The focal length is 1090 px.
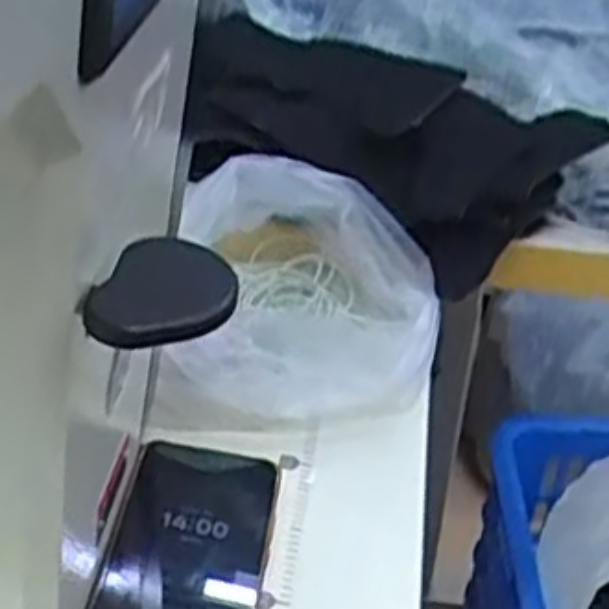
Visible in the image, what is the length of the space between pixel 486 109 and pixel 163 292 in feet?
1.56

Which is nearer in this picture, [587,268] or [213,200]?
[213,200]

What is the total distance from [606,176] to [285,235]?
220 millimetres

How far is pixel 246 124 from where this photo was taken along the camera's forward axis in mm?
769

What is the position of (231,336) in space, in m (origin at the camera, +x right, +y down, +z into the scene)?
(-0.041, 0.018, 0.604)

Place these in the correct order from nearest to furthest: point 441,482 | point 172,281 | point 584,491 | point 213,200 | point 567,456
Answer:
point 172,281
point 213,200
point 584,491
point 567,456
point 441,482

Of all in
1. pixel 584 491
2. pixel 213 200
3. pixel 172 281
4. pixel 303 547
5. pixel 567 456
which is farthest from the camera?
pixel 567 456

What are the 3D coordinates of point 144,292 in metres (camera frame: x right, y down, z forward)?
(-0.053, -0.004, 0.359)

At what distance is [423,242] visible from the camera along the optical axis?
26.84 inches

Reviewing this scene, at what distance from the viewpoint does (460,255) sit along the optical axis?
0.71 metres

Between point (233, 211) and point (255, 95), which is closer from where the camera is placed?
point (233, 211)

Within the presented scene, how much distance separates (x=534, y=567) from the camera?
74.7 cm

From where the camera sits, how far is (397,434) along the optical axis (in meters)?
0.60

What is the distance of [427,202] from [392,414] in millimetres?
168

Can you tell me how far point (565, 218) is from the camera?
2.366 feet

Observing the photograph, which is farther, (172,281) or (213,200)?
(213,200)

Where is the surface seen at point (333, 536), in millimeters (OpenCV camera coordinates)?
(15, 119, 554)

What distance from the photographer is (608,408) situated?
148.5 cm

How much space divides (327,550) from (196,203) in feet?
0.76

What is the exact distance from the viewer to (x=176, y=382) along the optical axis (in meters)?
0.59

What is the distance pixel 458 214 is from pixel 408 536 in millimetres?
246

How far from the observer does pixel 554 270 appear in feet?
2.46

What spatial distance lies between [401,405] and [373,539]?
0.09 metres
